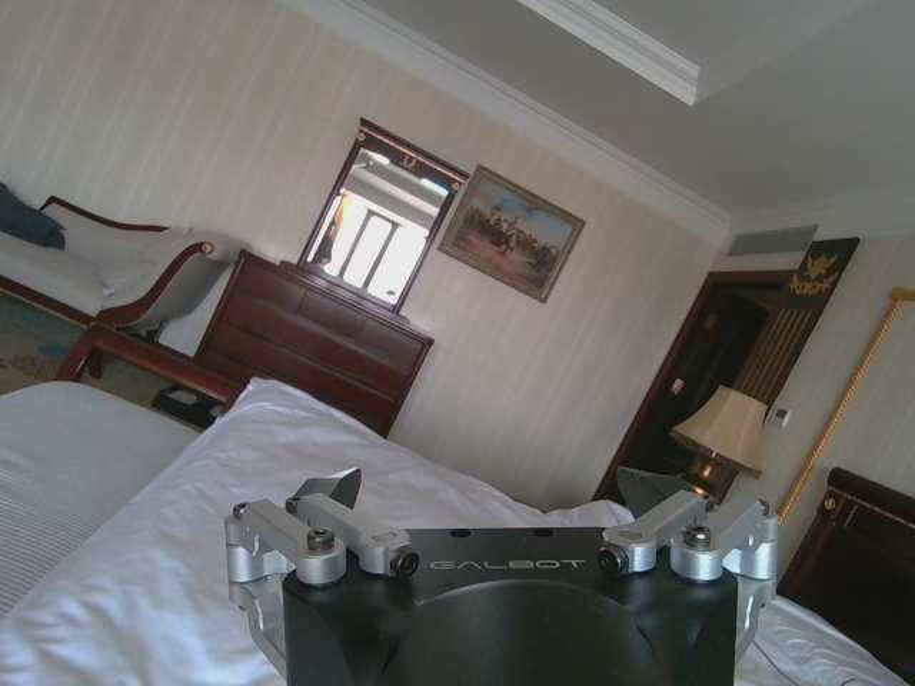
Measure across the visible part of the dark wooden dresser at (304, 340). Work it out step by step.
Physical span: about 108.6 cm
Edge pixels: (220, 303), (409, 387)
Span in the image = sqrt((409 - 220)^2 + (387 - 303)^2) = 207 px
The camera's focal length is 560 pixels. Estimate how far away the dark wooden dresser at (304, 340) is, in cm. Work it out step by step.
Distance = focal length * physical span / span in the image = 560 * 108.6 / 207 = 293.8 cm
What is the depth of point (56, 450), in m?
1.132
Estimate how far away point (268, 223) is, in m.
3.307
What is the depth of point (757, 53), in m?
2.164
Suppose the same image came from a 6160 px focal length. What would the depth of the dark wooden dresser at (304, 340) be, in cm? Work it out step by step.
Distance = focal length * physical span / span in the image = 6160 * 108.6 / 207 = 3231.8 cm
